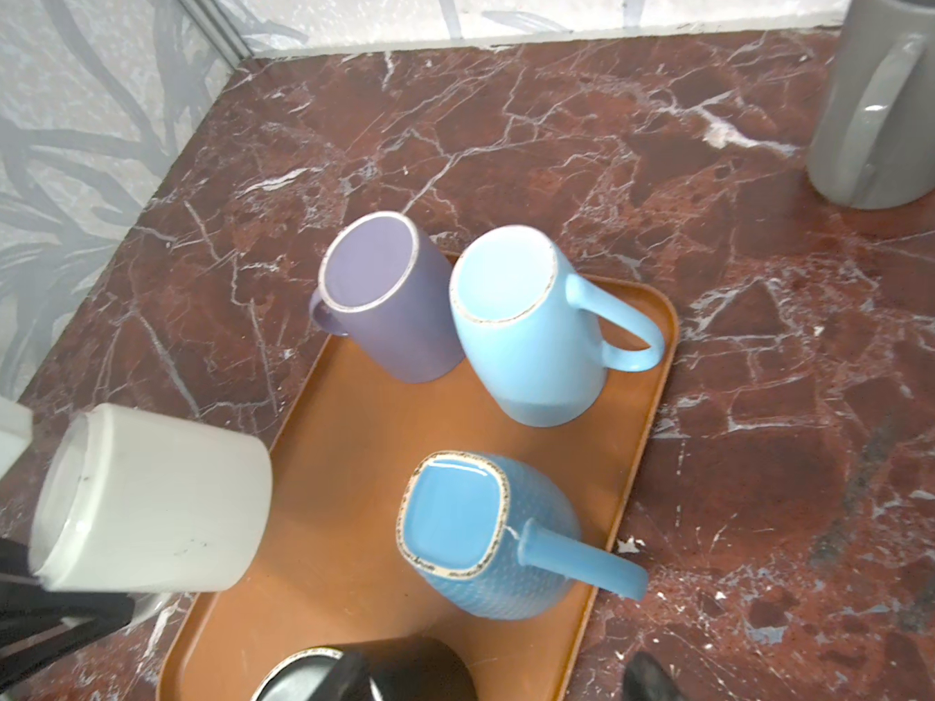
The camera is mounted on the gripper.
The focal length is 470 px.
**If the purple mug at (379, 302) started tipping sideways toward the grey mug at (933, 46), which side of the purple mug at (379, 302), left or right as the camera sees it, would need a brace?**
right

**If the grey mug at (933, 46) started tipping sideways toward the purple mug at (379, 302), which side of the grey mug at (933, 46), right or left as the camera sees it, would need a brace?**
left

